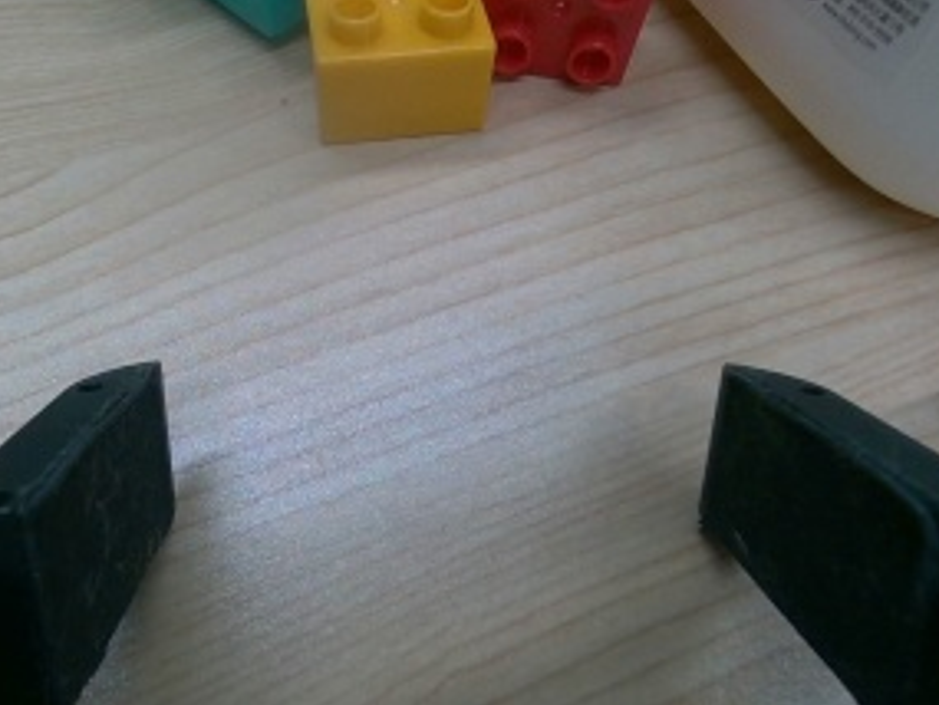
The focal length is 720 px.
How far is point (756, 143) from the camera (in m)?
0.138
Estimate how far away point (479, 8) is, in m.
0.127
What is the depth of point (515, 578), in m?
0.098
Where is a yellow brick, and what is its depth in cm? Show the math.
Pixel: (400, 28)
Edges: (314, 57), (491, 41)
Span in the image = sqrt((491 - 314)^2 + (57 - 41)^2) = 178 px
Physical span ≈ 3.1 cm
Depth = focal length * physical span / span in the image = 720 * 3.1 / 178 = 12.5 cm
